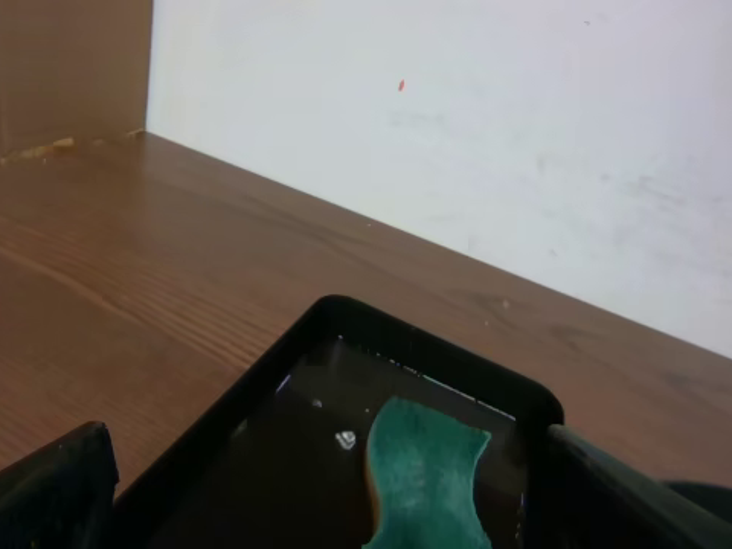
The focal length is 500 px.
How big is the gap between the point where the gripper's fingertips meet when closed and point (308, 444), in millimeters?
228

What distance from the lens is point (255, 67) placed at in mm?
604

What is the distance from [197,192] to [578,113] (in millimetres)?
423

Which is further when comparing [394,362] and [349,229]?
[349,229]

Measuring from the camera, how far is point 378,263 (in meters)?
0.544

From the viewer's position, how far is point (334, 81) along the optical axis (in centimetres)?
58.1

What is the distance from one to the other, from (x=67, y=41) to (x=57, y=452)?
0.609 m

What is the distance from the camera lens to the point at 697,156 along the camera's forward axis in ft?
1.660

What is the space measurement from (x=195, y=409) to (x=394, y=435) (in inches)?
4.99

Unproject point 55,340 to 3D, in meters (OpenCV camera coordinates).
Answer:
(-0.215, 0.046, 0.324)

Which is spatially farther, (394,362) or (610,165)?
(610,165)

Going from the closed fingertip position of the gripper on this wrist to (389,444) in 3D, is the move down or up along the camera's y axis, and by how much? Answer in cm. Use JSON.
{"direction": "down", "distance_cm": 6.6}

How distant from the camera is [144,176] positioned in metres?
0.572

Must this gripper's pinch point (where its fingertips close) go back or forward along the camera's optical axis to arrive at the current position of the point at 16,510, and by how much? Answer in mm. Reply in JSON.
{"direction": "back", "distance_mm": 34}

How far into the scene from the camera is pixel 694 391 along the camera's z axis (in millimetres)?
497

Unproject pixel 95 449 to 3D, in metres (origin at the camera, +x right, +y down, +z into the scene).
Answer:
(-0.048, 0.031, 0.083)

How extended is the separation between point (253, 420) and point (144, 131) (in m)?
0.540

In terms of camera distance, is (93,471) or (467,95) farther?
(467,95)

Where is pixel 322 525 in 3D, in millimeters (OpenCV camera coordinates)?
(-24, 136, 266)

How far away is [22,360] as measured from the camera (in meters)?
0.301

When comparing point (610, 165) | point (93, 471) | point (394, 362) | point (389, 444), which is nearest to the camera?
point (93, 471)

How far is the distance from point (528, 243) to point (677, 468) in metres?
0.274

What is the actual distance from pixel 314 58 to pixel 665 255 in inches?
17.54

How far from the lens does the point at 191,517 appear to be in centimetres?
24.7

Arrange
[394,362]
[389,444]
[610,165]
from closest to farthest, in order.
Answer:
[389,444], [394,362], [610,165]

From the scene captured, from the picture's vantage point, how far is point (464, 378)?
0.381 m

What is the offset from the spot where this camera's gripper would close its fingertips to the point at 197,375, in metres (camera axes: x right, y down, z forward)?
(-0.109, 0.037, 0.241)
